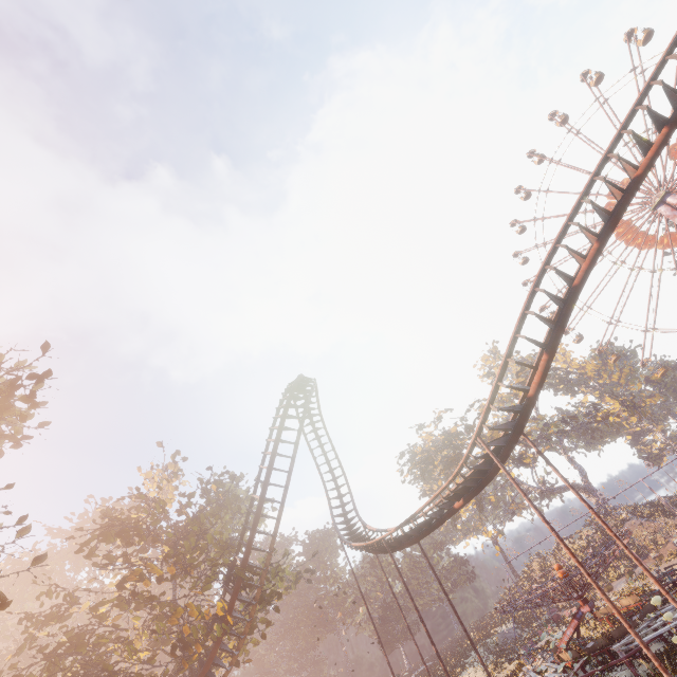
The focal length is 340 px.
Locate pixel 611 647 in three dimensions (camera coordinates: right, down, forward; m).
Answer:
(12.87, 14.57, 15.94)

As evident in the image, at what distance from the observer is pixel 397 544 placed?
19953 millimetres

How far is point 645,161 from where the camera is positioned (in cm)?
1223

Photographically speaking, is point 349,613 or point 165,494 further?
point 349,613

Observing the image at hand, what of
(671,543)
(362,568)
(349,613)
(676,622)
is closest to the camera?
(676,622)

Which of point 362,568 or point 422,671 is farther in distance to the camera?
point 362,568

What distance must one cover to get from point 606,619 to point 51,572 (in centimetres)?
5741

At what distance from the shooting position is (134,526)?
70.8 ft

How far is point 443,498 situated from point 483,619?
2242 inches

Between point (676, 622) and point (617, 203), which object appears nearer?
point (617, 203)

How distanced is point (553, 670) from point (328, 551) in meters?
58.4

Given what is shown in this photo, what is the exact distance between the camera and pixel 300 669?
7369cm

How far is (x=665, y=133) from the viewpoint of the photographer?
39.4 ft

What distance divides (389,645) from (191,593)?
37064 mm

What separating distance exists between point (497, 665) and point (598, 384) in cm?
6202

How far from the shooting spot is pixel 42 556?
10305 millimetres

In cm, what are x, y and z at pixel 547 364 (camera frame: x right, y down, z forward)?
(773, 96, 1252)

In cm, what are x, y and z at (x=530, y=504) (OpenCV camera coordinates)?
(688, 593, 1213)

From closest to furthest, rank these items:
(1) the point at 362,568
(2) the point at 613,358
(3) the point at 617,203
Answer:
(3) the point at 617,203 < (2) the point at 613,358 < (1) the point at 362,568

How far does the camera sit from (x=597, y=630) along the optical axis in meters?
22.9

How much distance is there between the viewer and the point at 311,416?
108ft

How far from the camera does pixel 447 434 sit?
4925 centimetres

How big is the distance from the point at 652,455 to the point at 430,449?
1837 inches
